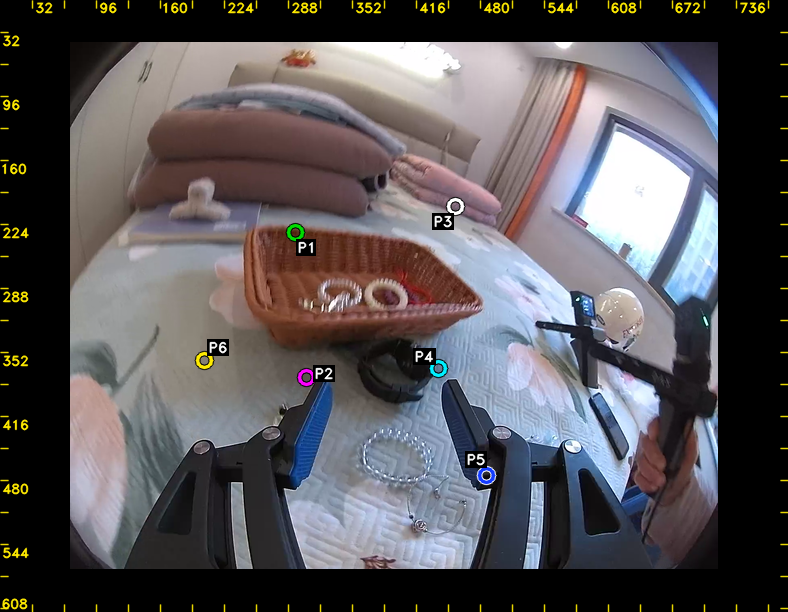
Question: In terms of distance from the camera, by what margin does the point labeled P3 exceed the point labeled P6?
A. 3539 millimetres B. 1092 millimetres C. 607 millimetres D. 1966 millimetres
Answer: B

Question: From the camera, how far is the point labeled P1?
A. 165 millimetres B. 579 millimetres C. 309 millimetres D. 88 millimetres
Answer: C

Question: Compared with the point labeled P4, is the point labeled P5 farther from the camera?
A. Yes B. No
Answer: B

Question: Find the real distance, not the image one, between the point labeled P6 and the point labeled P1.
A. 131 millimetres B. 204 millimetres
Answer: B

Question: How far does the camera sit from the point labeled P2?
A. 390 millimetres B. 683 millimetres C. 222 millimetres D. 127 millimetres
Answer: C

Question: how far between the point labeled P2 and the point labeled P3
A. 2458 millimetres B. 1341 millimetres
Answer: B

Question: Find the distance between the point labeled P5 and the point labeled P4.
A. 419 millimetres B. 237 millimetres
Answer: B

